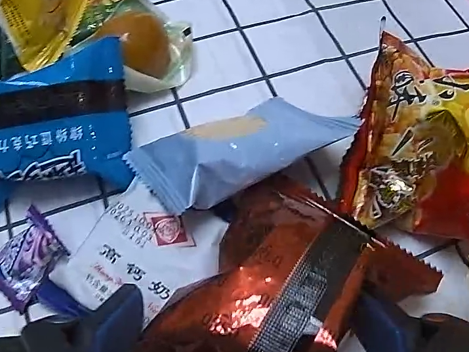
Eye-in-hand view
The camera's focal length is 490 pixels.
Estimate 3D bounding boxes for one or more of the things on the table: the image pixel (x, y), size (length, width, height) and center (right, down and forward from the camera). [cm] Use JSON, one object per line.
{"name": "blue snack packet", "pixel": [201, 167], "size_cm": [9.1, 4.4, 4.2], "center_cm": [0.5, -1.1, 20.4]}

